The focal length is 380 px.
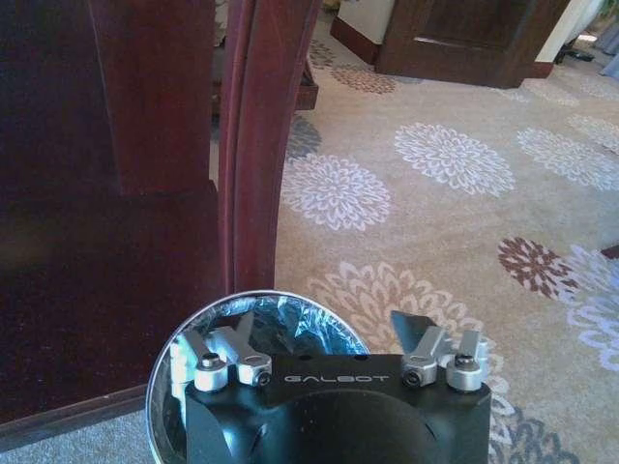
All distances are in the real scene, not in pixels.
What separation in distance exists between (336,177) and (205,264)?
53.0 centimetres

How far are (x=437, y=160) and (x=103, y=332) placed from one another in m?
1.10

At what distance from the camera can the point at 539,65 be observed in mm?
2175

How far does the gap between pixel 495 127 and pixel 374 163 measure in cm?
75.1

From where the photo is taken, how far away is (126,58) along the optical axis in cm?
60.0

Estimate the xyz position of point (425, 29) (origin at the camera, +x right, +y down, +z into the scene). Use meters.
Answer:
(0.541, -0.926, 1.693)

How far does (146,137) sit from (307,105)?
24.01 inches

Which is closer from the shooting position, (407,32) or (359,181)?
(359,181)

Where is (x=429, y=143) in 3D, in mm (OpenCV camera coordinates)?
(446, -325, 1348)

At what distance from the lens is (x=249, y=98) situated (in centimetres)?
35.7

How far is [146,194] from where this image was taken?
76.6 centimetres

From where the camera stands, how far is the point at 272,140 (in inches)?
15.78

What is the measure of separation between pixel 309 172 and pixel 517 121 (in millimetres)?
1179

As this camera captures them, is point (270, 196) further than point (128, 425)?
No

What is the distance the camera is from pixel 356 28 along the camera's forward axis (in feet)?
6.18

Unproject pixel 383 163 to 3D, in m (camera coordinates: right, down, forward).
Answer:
(0.245, -0.221, 1.185)

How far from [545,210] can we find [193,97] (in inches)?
43.13

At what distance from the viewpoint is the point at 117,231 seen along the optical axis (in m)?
0.68

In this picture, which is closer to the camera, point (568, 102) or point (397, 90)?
point (397, 90)

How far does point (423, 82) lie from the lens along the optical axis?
1797mm

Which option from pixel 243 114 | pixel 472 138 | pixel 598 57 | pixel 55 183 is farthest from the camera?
pixel 598 57

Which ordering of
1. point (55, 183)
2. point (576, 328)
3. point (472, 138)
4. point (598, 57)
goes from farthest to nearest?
1. point (598, 57)
2. point (472, 138)
3. point (576, 328)
4. point (55, 183)

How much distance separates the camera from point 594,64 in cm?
282.6
